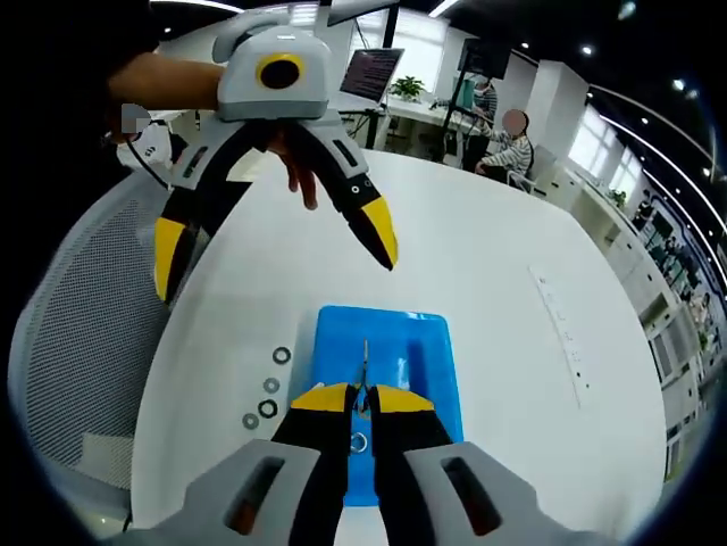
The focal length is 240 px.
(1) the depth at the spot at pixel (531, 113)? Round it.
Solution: About 239 cm.
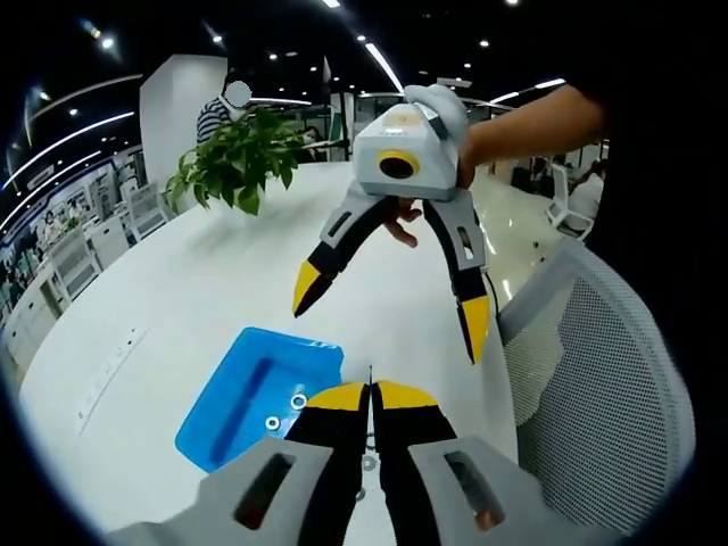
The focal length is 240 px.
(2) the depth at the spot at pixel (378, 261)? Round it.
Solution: About 46 cm.
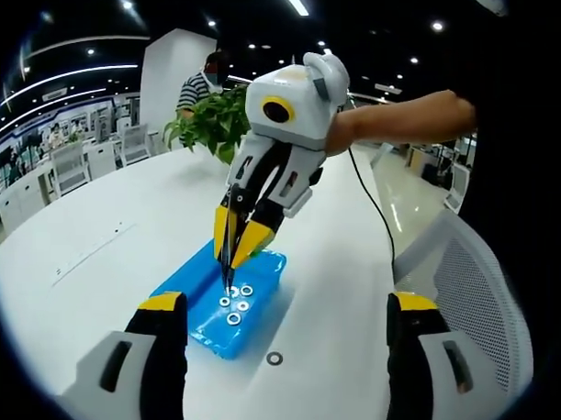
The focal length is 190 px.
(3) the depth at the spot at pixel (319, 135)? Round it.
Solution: About 15 cm.
